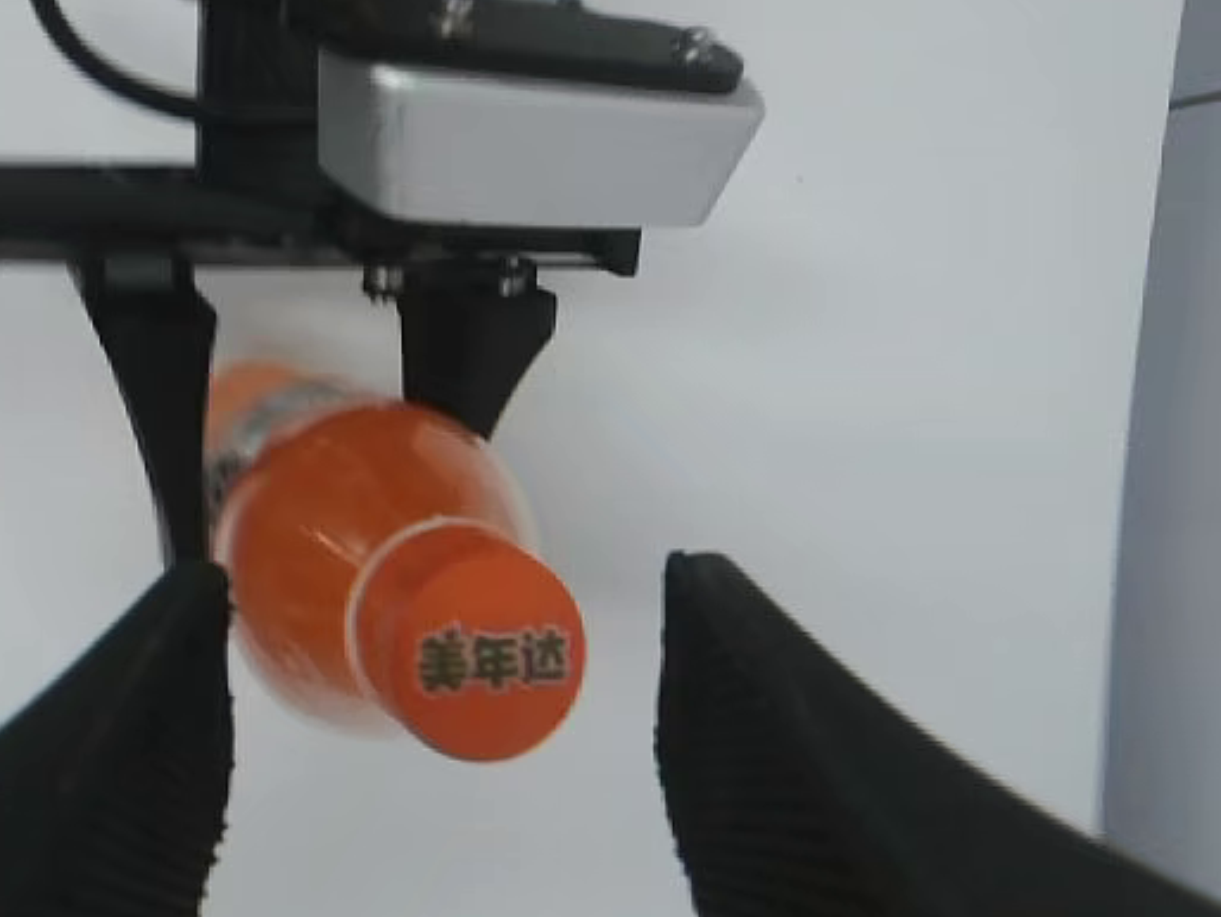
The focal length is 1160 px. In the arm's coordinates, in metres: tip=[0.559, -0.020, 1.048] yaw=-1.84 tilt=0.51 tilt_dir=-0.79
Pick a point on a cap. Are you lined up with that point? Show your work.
Cap: at (476, 647)
Spot straight below the gripper: (362, 588)
Offset right in the image ≈ 0.014 m
Offset up in the image ≈ -0.008 m
Image right, in the arm's axes = (cos(yaw), sin(yaw)) = (cos(-1.84), sin(-1.84)) = (-0.266, -0.964)
Image up, in the arm's axes = (-sin(yaw), cos(yaw)) = (0.964, -0.266)
Move = offset right × image right + offset up × image up = 0.014 × (-0.266, -0.964) + (-0.008) × (0.964, -0.266) = (-0.011, -0.011) m
Target = tip + move = (0.559, -0.020) + (-0.011, -0.011) = (0.548, -0.031) m
Length of the move = √((-0.011)² + (-0.011)²) = 0.016 m
Lined up (within 0.02 m)? 0.016 < 0.02, so yes
